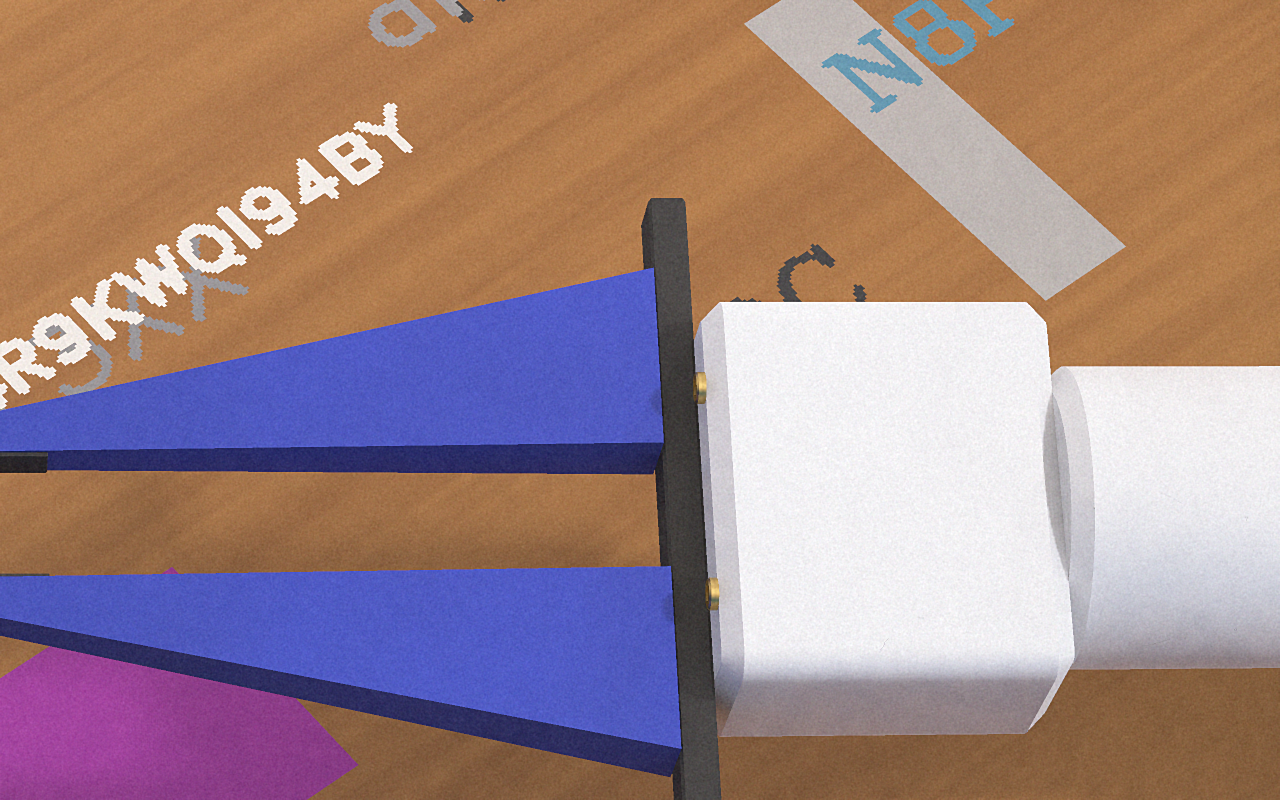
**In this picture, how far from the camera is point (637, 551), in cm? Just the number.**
96.4

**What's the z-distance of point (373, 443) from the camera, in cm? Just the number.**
86.4

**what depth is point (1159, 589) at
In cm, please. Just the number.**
86.0

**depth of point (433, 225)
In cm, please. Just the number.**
100.6

